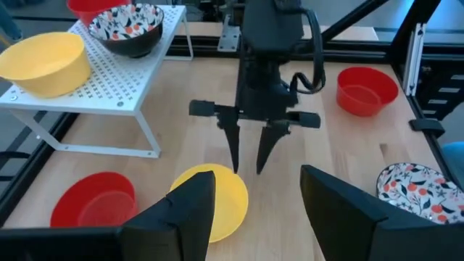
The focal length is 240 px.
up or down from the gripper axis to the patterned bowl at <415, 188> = down
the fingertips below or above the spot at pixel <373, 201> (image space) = above
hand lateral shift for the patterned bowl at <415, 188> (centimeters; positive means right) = 27.2
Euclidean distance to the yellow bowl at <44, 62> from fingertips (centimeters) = 43.0
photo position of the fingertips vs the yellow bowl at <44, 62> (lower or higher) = lower
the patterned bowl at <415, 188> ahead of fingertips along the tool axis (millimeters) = 216
